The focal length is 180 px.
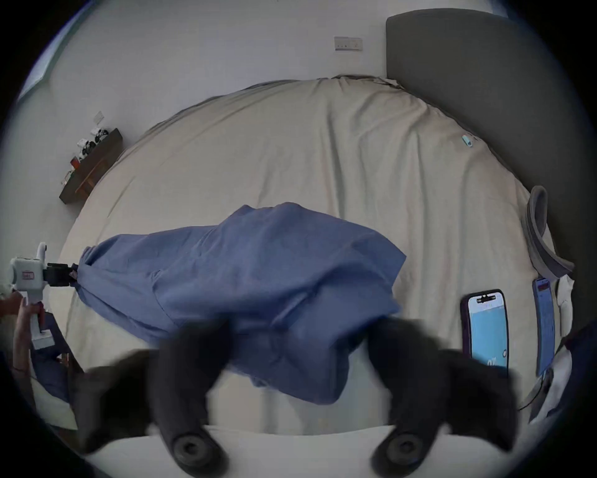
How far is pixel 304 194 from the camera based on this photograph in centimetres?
22.9

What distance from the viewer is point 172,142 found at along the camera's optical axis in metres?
0.483

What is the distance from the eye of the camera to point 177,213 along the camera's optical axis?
249mm

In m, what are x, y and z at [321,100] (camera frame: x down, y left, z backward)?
(-0.470, -0.080, -0.474)

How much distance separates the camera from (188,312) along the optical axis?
0.122 m

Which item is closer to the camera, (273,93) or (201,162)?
(201,162)

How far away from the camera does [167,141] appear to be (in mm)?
519

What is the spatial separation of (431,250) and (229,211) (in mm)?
258

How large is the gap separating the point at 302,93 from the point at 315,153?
53.4 centimetres

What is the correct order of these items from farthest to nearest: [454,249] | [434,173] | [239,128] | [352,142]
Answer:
1. [239,128]
2. [352,142]
3. [434,173]
4. [454,249]

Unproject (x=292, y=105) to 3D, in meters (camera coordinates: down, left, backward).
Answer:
(-0.423, 0.019, -0.459)

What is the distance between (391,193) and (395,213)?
0.035 metres

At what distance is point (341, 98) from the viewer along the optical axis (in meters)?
0.471

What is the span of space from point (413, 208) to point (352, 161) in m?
0.124

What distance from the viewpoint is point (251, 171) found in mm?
273

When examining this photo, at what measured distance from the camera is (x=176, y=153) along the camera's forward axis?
0.406 metres

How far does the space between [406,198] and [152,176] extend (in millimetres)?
585

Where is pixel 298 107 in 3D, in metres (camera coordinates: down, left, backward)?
(-0.403, -0.002, -0.443)

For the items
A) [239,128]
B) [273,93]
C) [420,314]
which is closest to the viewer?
[420,314]

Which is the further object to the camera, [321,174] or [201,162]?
[201,162]

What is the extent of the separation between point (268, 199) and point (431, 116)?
613mm

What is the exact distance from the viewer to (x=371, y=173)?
0.237 m

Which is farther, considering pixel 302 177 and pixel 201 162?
pixel 201 162
